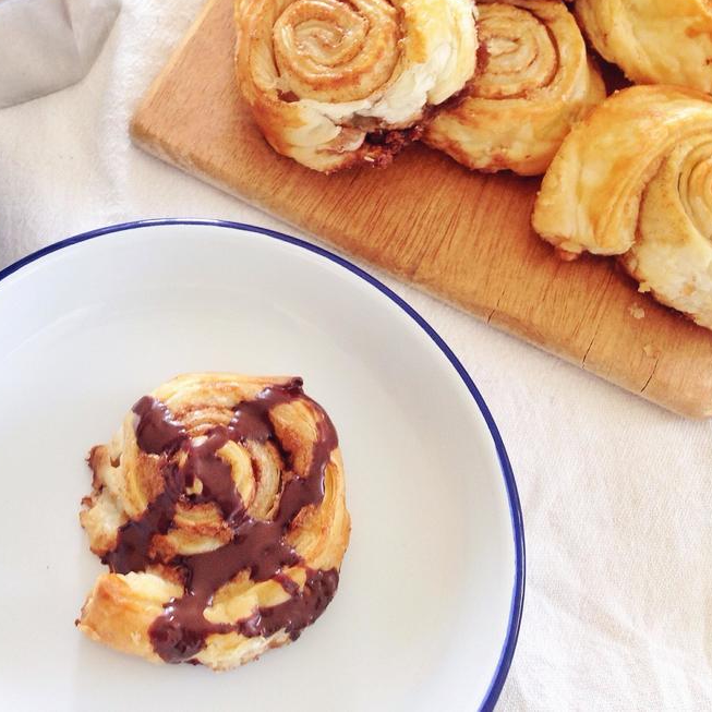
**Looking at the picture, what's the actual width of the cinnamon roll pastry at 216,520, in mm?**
about 81 mm

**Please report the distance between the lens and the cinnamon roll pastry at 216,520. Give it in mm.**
about 439 mm

